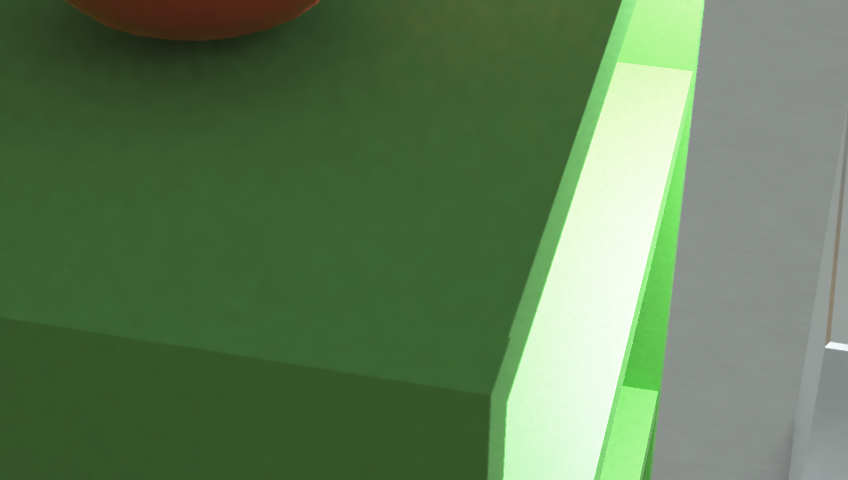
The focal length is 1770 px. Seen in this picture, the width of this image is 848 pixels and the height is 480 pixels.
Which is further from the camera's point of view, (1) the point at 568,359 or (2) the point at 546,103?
(1) the point at 568,359

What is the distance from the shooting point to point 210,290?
27.9cm

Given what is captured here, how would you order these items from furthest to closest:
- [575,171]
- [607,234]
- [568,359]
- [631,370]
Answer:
[631,370], [607,234], [568,359], [575,171]

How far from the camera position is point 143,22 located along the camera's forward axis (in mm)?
327

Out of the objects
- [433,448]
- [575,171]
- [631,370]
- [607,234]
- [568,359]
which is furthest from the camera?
[631,370]

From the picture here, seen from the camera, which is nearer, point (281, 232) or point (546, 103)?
point (281, 232)

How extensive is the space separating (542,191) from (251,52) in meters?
0.074

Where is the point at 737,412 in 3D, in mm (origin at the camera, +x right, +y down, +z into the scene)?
(410, 225, 2313)

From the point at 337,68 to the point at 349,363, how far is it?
94mm

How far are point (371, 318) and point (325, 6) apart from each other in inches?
4.34

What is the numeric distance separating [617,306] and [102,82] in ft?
0.801

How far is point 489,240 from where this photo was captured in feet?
0.958

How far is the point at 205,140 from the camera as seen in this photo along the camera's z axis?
318mm

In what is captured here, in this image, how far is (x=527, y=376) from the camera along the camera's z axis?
51.2cm

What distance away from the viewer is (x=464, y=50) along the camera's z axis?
1.143 feet

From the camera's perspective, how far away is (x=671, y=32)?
66.4 centimetres

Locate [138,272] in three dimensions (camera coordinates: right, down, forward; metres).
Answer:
(-0.046, 0.005, 0.283)

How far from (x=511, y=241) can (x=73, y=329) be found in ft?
0.238

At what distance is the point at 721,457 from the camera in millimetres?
2237

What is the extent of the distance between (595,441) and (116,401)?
23.5 cm

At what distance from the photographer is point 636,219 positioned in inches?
22.96

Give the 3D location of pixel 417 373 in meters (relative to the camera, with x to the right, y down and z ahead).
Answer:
(-0.001, 0.020, 0.261)
